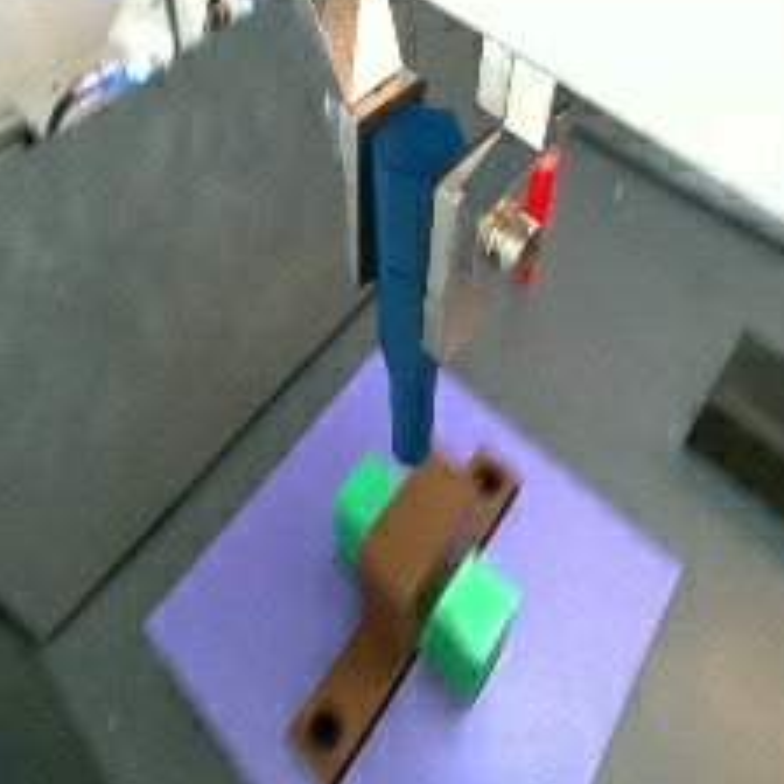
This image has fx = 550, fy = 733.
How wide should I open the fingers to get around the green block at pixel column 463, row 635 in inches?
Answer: 1.4
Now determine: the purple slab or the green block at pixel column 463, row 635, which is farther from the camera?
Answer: purple slab
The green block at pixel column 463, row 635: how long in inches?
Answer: 2.2
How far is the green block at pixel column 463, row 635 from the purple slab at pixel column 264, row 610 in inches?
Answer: 4.9
